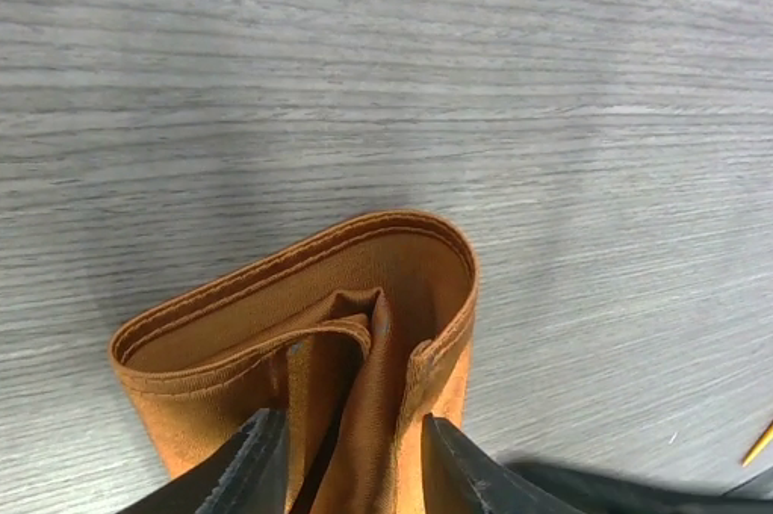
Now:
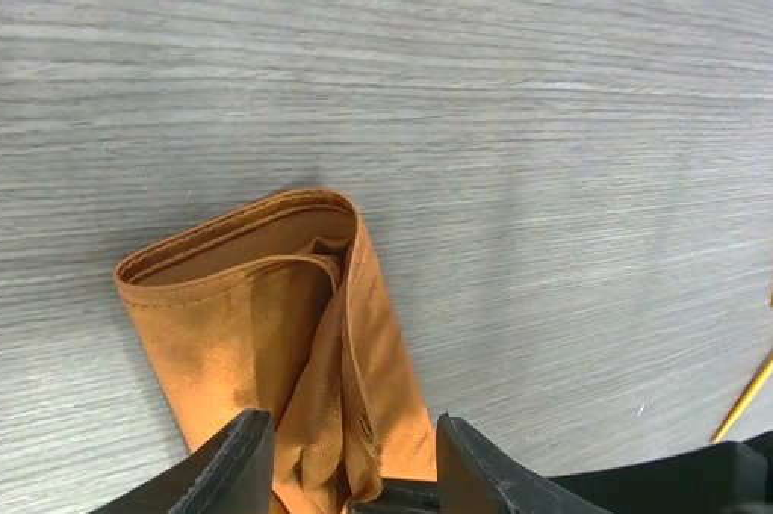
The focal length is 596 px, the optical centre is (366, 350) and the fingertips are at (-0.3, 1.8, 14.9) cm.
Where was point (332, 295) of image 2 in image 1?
[363, 361]
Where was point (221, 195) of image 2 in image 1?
[231, 251]
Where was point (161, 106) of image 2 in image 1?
[161, 157]
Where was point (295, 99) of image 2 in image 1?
[318, 140]
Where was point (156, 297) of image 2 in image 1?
[157, 384]
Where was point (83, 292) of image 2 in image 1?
[73, 364]
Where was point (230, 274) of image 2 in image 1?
[243, 356]
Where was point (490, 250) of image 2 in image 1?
[528, 290]
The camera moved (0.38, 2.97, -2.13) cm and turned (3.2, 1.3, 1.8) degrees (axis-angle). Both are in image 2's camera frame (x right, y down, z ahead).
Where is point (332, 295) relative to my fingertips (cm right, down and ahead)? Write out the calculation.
Match in image 1: (363, 361)
Lens distortion: small
Corrected for the turn = (363, 361) rotated by (-3.2, -1.3, -1.8) degrees = (350, 395)
Shift in y = 395 - 295 = 100 px
Pixels from centre = 395 - 350 = 45 px
Depth = (focal length * move down - pixels from centre * move ahead) / shift = (596 * 2.97 - 45 * (-2.13)) / 100 = (1770.12 - (-95.85)) / 100 = 1865.97 / 100 = 18.7 cm
Right of the camera = (x - centre x) * depth / focal length = (332 - 366) * 18.7 / 596 = -1.1 cm
Down from the camera = (y - centre y) * depth / focal length = (295 - 350) * 18.7 / 596 = -1.7 cm
From the fingertips = (right, down, depth) - fingertips = (-1.1, -1.7, 18.7) - (-0.3, 1.8, 14.9) = (-0.8, -3.5, 3.8) cm
Between the fingers? no
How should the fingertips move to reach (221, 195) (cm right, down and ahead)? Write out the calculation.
Match in image 1: (231, 251)
Lens distortion: small
Corrected for the turn = (231, 251) rotated by (-3.2, -1.3, -1.8) degrees = (215, 289)
Shift in y = 289 - 195 = 94 px
Pixels from centre = 289 - 350 = -61 px
Depth = (focal length * move down - pixels from centre * move ahead) / shift = (596 * 2.97 - (-61) * (-2.13)) / 94 = (1770.12 - 129.93) / 94 = 1640.19 / 94 = 17.4 cm
Right of the camera = (x - centre x) * depth / focal length = (221 - 366) * 17.4 / 596 = -4.2 cm
Down from the camera = (y - centre y) * depth / focal length = (195 - 350) * 17.4 / 596 = -4.5 cm
From the fingertips = (right, down, depth) - fingertips = (-4.2, -4.5, 17.4) - (-0.3, 1.8, 14.9) = (-3.9, -6.3, 2.5) cm
Between the fingers? no
